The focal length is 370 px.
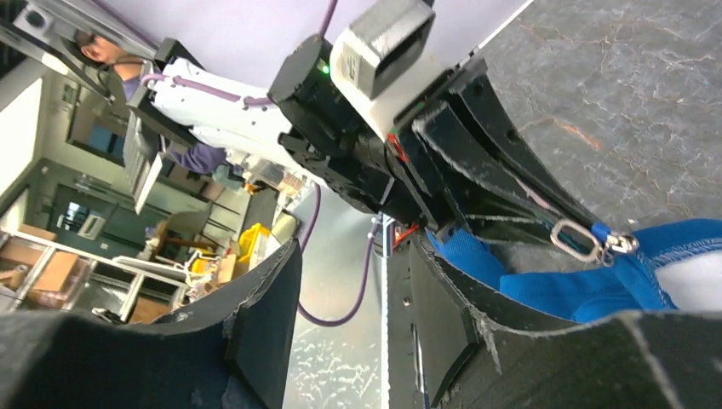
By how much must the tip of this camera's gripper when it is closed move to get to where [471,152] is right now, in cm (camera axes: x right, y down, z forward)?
(6.3, -4.6, 5.0)

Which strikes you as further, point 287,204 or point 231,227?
point 231,227

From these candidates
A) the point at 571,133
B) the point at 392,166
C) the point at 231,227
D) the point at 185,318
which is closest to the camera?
the point at 185,318

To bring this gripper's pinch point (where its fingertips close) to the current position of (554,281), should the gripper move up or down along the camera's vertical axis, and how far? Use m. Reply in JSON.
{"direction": "down", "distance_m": 0.043}

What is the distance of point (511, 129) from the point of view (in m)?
0.21

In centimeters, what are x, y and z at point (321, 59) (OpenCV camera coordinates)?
(-2.5, -9.6, 24.2)

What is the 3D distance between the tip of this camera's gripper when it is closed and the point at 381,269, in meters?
0.38

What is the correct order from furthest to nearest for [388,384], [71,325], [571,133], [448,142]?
[388,384]
[571,133]
[448,142]
[71,325]

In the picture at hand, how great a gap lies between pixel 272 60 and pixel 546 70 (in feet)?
1.51

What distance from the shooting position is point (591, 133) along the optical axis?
34.3cm

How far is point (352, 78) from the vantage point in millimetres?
188

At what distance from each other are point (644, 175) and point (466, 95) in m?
0.20

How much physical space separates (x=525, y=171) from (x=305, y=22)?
537 mm

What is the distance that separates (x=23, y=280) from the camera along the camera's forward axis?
262.8 cm

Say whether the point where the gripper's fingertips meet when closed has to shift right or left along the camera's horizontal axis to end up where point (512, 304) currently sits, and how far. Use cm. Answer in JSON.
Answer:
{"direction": "right", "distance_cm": 3.6}

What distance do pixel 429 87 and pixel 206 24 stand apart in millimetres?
560

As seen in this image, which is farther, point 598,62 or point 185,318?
point 598,62

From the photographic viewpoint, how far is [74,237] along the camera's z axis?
4470 millimetres

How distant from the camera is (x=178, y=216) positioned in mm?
4605

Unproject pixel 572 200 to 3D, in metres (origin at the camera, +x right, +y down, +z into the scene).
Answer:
(0.114, -0.003, 0.195)

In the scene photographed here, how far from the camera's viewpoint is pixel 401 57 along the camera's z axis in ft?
0.60

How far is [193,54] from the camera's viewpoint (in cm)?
66.0

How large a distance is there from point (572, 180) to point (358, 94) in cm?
24.7

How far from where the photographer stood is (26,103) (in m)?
3.67

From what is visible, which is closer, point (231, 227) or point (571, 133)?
point (571, 133)

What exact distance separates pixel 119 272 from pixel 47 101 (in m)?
2.23

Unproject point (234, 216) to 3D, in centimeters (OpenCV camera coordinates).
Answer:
(-162.5, 14.5, 479.8)
